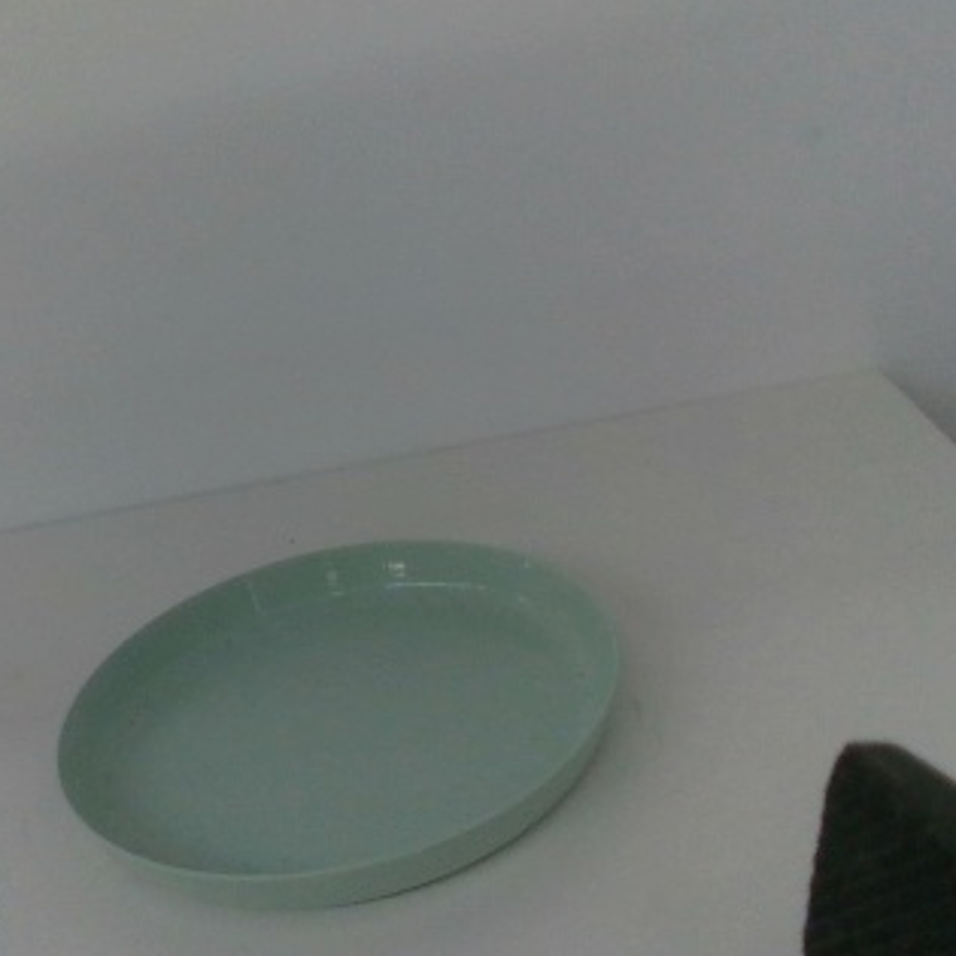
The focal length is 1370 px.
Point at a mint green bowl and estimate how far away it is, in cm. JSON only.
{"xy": [335, 726], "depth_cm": 45.2}
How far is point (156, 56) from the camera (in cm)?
57.0
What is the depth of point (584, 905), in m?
0.360
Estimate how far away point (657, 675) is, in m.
0.448
